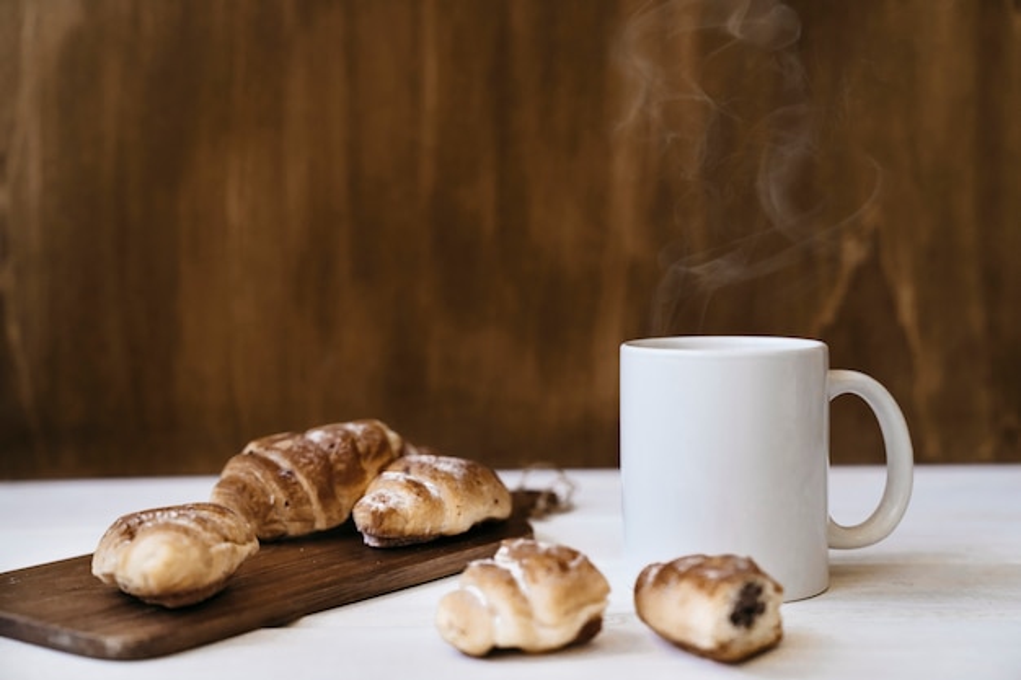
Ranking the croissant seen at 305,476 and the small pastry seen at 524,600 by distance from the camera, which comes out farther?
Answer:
the croissant
